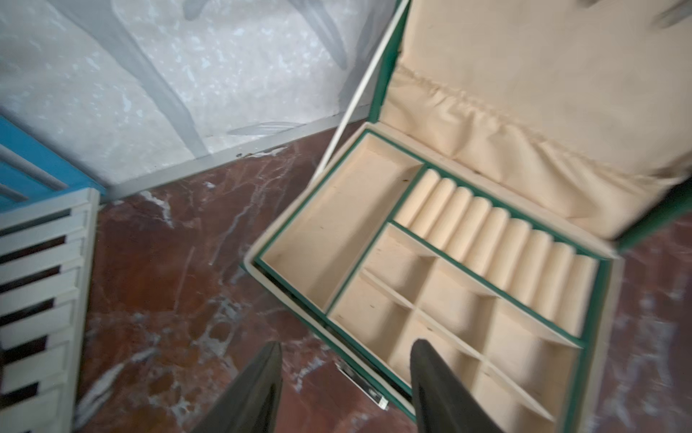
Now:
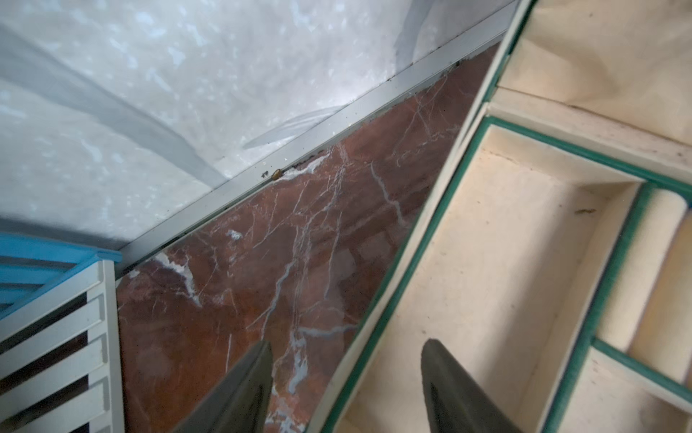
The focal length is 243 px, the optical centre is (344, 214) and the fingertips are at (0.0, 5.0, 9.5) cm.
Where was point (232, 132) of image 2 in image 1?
[223, 119]
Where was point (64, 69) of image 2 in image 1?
[138, 51]
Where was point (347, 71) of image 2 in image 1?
[307, 102]
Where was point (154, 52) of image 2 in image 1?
[193, 57]
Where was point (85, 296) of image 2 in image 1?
[70, 211]
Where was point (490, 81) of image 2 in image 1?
[372, 115]
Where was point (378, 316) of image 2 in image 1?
[298, 205]
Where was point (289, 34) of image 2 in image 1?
[274, 70]
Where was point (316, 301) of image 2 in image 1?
[261, 229]
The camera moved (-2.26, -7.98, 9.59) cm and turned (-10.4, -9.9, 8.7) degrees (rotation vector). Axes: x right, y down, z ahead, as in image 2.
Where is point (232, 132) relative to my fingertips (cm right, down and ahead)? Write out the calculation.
In image 1: (223, 119)
Lens distortion: small, but non-square pixels can throw off triangulation
Depth by eye ~ 20.2 cm
Right of the camera ~ -9.4 cm
Down from the camera ~ -6.4 cm
Offset = (right, down, depth) - fingertips = (-9.4, -6.4, 20.2) - (0.0, 5.0, 9.5) = (-9.4, -11.4, 10.7) cm
Between the fingers? no
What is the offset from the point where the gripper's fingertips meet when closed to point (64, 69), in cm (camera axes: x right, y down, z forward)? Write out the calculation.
In image 1: (138, 51)
Lens distortion: small
Without the rotation = (138, 51) rotated by (10.4, 9.9, -8.7) degrees = (157, 39)
Parallax in x = 157 - 64 = 93 px
Pixels from centre = 157 - 344 = -187 px
Depth = (focal length * move right - pixels from centre * move ahead) / parallax = (243 * (-2.26) - (-187) * 9.59) / 93 = (-549.18 - (-1793.33)) / 93 = 1244.15 / 93 = 13.4 cm
Right of the camera ~ -15.5 cm
Down from the camera ~ -7.5 cm
Offset = (right, down, depth) - fingertips = (-15.5, -7.5, 13.4) - (0.0, 5.0, 9.5) = (-15.5, -12.5, 3.9) cm
Between the fingers? no
